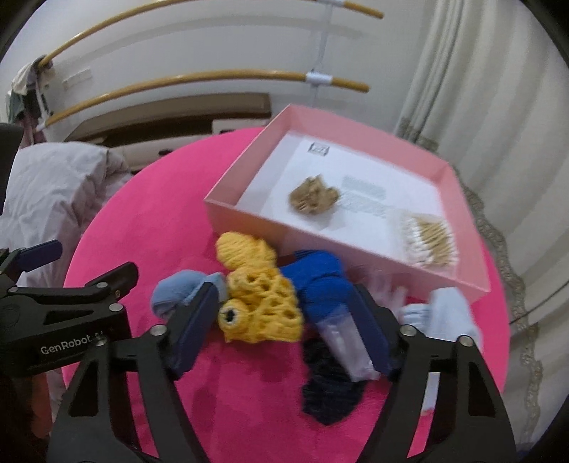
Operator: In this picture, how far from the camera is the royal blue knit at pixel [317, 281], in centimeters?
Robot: 14.1 cm from the camera.
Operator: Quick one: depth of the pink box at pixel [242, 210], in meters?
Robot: It's about 0.162 m away.
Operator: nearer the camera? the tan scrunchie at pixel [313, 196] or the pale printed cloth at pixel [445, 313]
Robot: It looks like the pale printed cloth is nearer.
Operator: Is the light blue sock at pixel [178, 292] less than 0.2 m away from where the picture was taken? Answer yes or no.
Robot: Yes.
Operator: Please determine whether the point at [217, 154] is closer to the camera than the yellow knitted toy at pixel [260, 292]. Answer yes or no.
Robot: No.
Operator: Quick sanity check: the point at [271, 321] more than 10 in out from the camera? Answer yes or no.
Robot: No.
